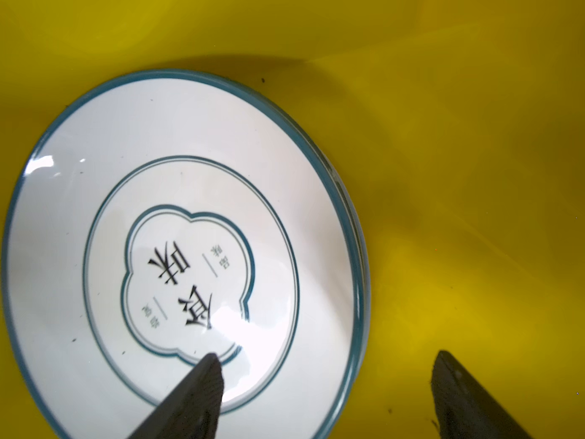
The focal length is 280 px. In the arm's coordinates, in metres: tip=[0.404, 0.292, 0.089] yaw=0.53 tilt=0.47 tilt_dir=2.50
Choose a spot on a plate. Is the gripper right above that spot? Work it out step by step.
Plate: pixel (183, 243)
Going straight down, the gripper lands at: (339, 318)
Gap right in the image: about -0.086 m
Gap up in the image: about 0.029 m
Image right, in the arm's axes = (cos(yaw), sin(yaw)) = (cos(0.53), sin(0.53)) = (0.863, 0.506)
Image up, in the arm's axes = (-sin(yaw), cos(yaw)) = (-0.506, 0.863)
Move = gap right * image right + gap up * image up = -0.086 * (0.863, 0.506) + 0.029 * (-0.506, 0.863) = (-0.089, -0.018) m
Target = tip + move = (0.404, 0.292) + (-0.089, -0.018) = (0.315, 0.274) m
Distance to move = sqrt((-0.089)^2 + (-0.018)^2) = 0.091 m
Lined up (within 0.02 m)? 0.091 >= 0.02, so no
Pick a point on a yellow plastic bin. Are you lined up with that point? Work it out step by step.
Yellow plastic bin: pixel (521, 102)
Going straight down, the gripper lands at: (339, 318)
Gap right in the image: about 0.085 m
Gap up in the image: about 0.095 m
Image right, in the arm's axes = (cos(yaw), sin(yaw)) = (cos(0.53), sin(0.53)) = (0.863, 0.506)
Image up, in the arm's axes = (-sin(yaw), cos(yaw)) = (-0.506, 0.863)
Move = gap right * image right + gap up * image up = 0.085 * (0.863, 0.506) + 0.095 * (-0.506, 0.863) = (0.025, 0.125) m
Target = tip + move = (0.404, 0.292) + (0.025, 0.125) = (0.429, 0.417) m
Distance to move = sqrt(0.025^2 + 0.125^2) = 0.127 m
Lined up (within 0.02 m)? 0.127 >= 0.02, so no
